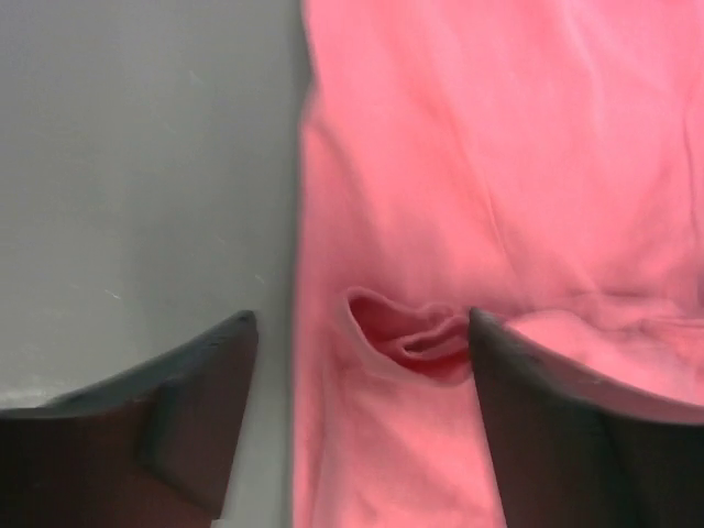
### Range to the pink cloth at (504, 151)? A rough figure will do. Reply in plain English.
The distance from the camera to the pink cloth is 20 centimeters.

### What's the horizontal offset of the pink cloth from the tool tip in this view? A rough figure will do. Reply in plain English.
Centering the tool tip on the pink cloth calls for a sideways translation of 7 centimeters right.

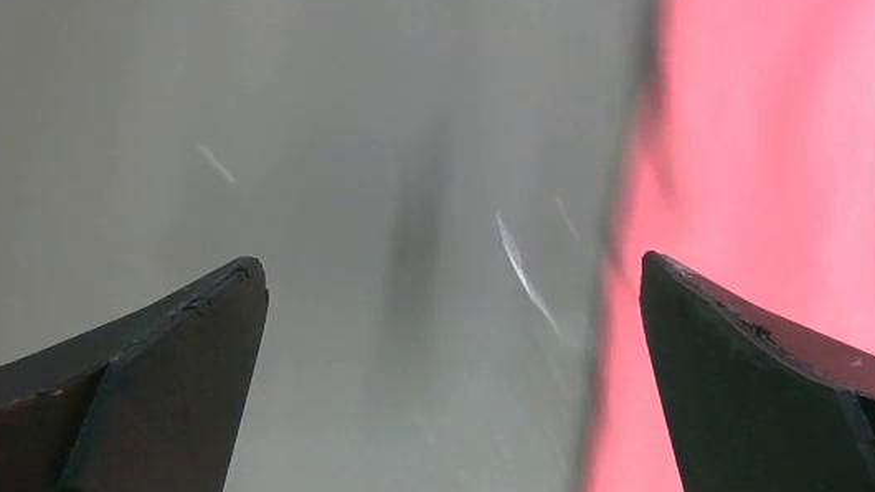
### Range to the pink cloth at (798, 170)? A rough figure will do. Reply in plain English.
The distance from the camera to the pink cloth is 25 centimeters.

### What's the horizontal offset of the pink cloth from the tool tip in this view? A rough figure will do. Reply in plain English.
Centering the tool tip on the pink cloth calls for a sideways translation of 13 centimeters right.

